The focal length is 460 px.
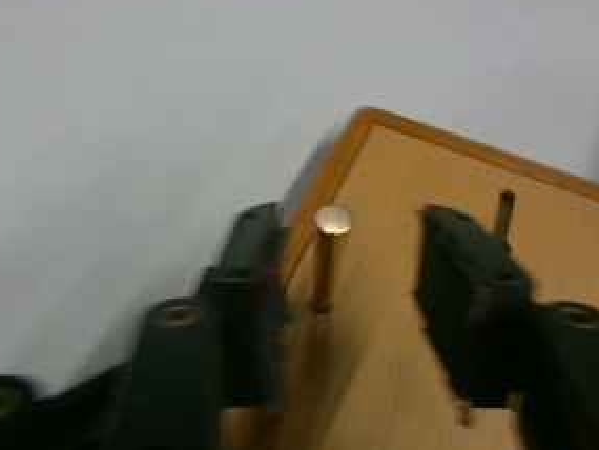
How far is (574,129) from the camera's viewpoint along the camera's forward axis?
0.23 meters

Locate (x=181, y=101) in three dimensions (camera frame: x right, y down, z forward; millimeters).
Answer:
(-47, -50, 185)

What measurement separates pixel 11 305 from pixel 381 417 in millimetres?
111

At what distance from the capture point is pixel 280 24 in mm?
221

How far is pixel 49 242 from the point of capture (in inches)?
5.76

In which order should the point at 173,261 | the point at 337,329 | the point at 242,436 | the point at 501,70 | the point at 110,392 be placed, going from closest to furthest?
the point at 110,392 < the point at 242,436 < the point at 337,329 < the point at 173,261 < the point at 501,70

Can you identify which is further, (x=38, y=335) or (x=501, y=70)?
(x=501, y=70)

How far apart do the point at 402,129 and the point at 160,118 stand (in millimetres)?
94

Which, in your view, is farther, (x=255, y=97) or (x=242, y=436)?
(x=255, y=97)

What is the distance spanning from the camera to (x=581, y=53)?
0.26m

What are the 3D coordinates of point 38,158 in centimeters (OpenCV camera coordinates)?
(-9.1, -2.3, 16.1)

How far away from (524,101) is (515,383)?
19.4 centimetres

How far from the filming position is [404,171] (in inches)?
6.46

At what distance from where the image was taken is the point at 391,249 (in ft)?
0.47

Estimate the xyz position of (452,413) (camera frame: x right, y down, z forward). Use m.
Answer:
(0.037, 0.045, 0.108)

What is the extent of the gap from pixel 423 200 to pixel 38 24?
0.17m

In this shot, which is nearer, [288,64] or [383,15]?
[288,64]

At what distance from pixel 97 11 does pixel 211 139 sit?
8.5cm

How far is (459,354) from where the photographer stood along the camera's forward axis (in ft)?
0.27

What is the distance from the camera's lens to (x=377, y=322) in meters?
0.13

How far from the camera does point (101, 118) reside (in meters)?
0.17

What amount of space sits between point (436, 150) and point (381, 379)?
0.293ft

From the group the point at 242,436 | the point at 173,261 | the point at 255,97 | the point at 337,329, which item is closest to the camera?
the point at 242,436
